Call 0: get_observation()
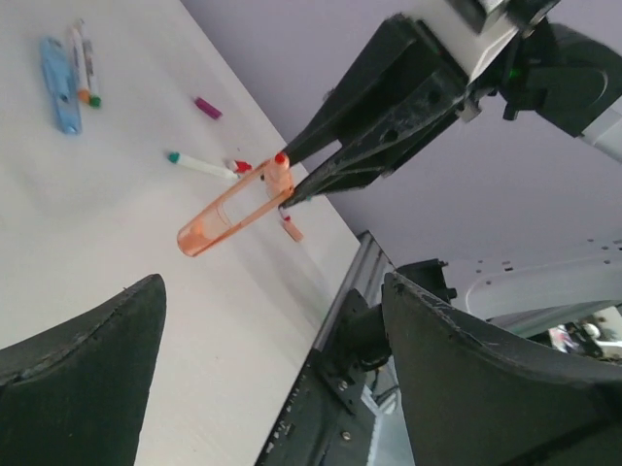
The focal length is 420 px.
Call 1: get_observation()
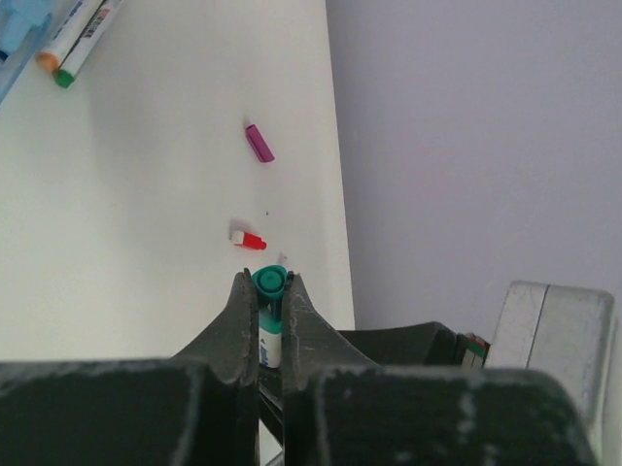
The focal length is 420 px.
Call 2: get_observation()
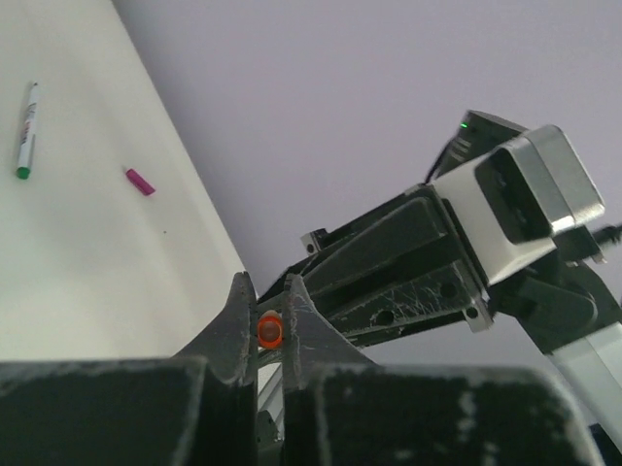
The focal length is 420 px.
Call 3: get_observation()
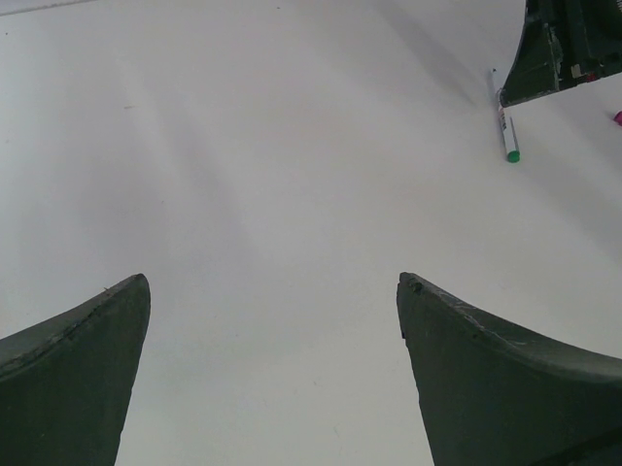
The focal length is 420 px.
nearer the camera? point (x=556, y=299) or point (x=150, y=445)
The closer one is point (x=150, y=445).
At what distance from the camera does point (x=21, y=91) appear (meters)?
Looks like 0.367 meters.
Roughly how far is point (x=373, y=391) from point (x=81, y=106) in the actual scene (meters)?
Best guess: 0.350 meters.
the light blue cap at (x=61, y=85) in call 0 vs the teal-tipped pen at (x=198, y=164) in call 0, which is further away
Probably the teal-tipped pen.
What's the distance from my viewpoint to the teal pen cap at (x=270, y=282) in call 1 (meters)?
Roughly 0.130 meters.
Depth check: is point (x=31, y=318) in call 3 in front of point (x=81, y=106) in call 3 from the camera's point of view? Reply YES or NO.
YES
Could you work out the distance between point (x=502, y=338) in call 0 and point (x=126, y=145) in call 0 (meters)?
Approximately 0.409 meters.
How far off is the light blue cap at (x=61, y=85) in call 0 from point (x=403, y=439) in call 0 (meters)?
I get 0.563 meters.
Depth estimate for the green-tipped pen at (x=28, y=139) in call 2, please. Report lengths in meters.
Close to 0.376 meters.
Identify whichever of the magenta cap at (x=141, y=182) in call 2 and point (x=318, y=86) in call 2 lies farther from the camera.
Point (x=318, y=86) in call 2 is further away.
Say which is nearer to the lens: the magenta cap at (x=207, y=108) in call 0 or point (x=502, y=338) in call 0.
Point (x=502, y=338) in call 0 sits closer.
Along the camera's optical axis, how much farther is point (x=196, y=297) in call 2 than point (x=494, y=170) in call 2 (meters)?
About 0.339 meters further away.
